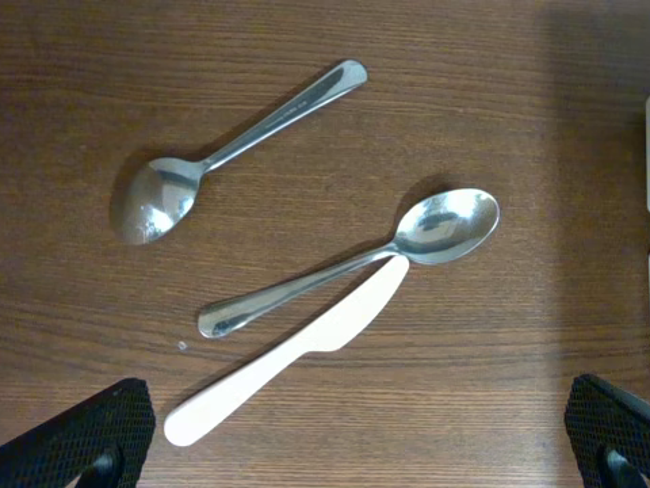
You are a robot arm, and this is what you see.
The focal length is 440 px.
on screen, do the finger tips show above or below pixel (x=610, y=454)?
above
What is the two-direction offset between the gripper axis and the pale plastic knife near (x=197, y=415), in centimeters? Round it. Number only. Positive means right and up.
-10, -14
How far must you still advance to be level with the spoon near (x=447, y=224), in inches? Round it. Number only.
7
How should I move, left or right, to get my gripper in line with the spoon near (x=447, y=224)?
right
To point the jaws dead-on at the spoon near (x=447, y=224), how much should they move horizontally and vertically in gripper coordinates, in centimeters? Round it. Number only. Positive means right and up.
5, -4
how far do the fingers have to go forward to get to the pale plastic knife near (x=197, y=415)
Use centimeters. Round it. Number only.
12
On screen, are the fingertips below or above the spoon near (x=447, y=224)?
below
